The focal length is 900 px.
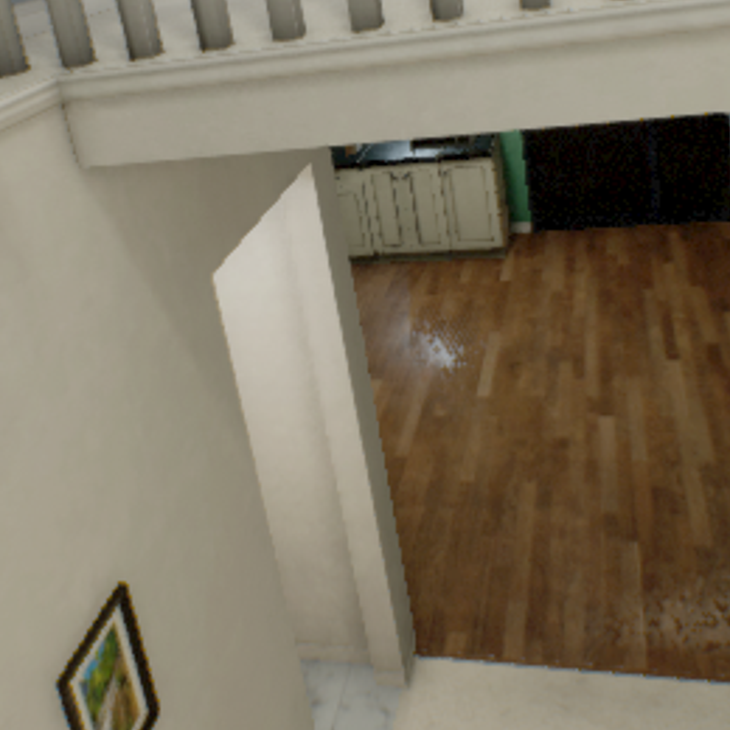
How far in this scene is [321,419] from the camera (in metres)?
3.33

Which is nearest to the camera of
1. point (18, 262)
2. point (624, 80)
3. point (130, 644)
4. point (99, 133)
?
point (624, 80)

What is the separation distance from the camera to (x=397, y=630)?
364 centimetres

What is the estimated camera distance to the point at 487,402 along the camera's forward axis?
5292mm

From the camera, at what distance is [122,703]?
5.66 feet

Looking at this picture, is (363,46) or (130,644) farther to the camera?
(130,644)

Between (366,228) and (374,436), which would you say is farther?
(366,228)

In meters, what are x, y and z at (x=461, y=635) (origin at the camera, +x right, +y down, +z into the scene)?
(0.37, 1.02, 3.93)

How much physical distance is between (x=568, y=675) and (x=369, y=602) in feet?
2.60

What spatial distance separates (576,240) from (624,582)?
11.7 feet

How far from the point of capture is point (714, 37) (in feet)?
3.89

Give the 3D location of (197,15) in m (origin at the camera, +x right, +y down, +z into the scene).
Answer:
(-0.27, -0.56, 1.35)

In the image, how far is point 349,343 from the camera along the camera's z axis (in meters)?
3.09

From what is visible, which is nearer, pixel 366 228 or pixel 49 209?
pixel 49 209

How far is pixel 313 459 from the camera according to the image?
343 centimetres

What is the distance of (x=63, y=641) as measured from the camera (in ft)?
5.09

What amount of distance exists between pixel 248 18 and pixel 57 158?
1.65ft

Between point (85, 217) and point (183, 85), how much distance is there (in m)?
0.32

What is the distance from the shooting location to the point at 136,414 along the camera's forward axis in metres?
1.74

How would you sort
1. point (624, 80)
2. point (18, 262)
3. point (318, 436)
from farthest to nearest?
point (318, 436), point (18, 262), point (624, 80)

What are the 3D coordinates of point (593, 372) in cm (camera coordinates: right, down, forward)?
(132, -1, 540)

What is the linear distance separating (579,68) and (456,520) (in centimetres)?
344

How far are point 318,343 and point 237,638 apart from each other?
3.57 ft
